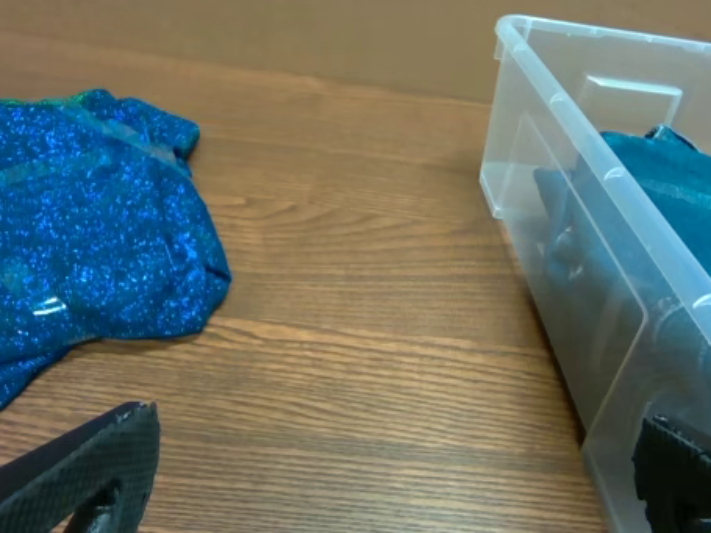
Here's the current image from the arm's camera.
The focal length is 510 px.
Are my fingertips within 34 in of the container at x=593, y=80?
yes
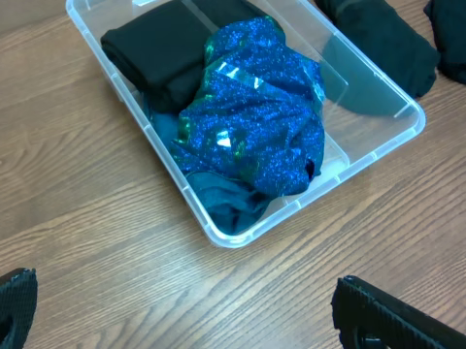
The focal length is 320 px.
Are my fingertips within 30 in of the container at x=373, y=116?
yes
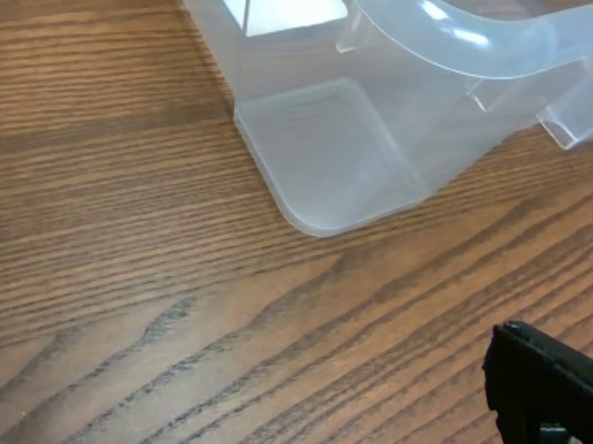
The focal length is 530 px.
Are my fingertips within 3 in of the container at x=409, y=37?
no
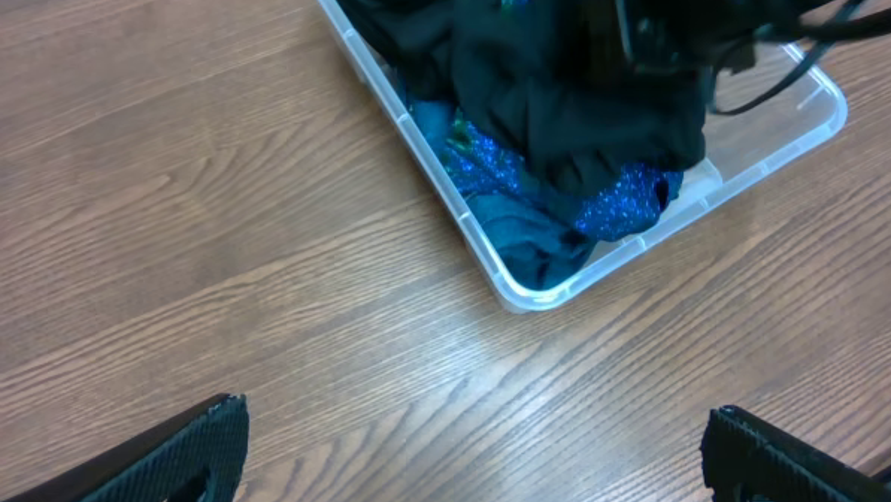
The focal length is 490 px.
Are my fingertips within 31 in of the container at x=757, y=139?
yes
